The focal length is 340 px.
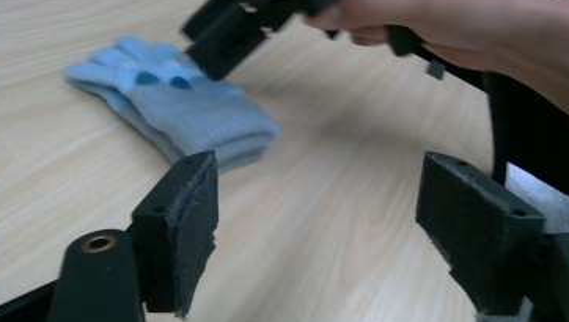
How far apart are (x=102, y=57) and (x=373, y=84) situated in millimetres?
240

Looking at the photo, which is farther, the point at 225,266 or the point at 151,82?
the point at 151,82

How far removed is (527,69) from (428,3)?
0.074 meters

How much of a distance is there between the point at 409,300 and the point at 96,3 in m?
0.328

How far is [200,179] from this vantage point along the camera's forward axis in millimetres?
86

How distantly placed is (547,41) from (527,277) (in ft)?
0.535

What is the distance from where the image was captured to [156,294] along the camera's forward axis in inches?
2.83

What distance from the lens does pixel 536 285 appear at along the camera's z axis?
67 millimetres

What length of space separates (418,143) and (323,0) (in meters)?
0.175

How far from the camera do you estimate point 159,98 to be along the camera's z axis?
192 millimetres

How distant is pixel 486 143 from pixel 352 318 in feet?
0.807

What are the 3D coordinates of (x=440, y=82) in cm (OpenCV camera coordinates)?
(18.5, -9.3, 39.7)

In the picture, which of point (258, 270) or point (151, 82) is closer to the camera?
point (258, 270)

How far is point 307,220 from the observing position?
0.196 m

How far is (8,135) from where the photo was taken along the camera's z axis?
0.579 feet

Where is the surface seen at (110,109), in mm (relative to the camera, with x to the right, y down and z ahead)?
(-107, -32, 211)

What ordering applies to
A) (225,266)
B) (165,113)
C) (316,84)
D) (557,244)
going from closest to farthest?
(557,244)
(225,266)
(165,113)
(316,84)

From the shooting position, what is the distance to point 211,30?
0.171 m

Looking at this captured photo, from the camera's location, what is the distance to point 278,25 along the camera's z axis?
17.3 centimetres

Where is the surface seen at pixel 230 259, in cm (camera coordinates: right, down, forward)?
(-2.6, 4.8, 16.6)

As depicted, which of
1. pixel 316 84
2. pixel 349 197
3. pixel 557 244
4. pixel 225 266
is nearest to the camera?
pixel 557 244

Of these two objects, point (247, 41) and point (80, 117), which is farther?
point (80, 117)

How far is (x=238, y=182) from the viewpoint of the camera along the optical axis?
7.87 inches
